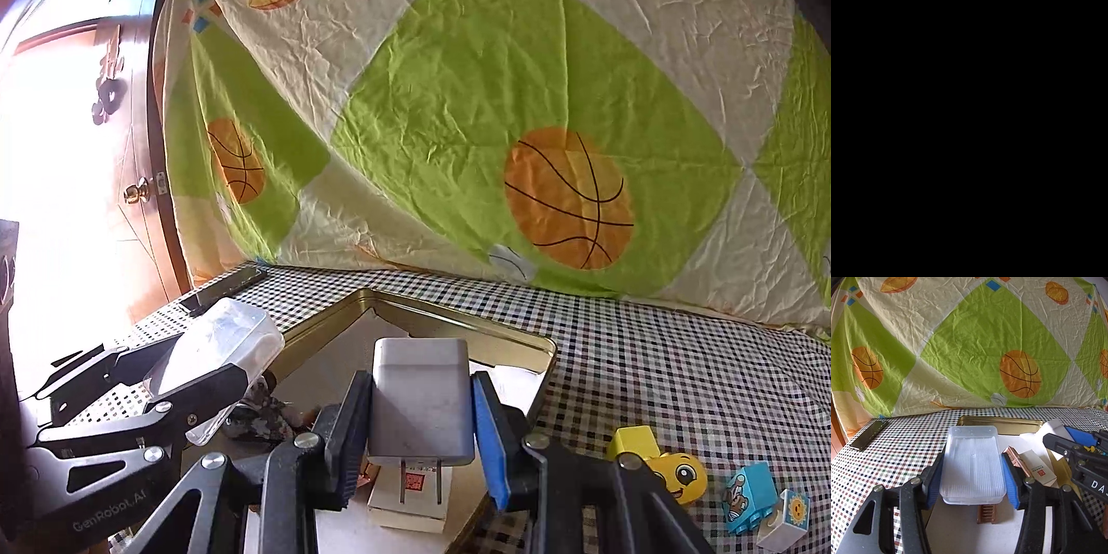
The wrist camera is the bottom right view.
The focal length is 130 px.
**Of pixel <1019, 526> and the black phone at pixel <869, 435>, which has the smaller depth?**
pixel <1019, 526>

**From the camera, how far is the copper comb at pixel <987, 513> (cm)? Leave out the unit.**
13

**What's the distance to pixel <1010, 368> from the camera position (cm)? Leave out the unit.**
37

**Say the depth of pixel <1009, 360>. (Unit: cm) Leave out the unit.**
36

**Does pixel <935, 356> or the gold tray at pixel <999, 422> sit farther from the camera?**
pixel <935, 356>

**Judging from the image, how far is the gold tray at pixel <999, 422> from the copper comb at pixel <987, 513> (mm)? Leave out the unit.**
203

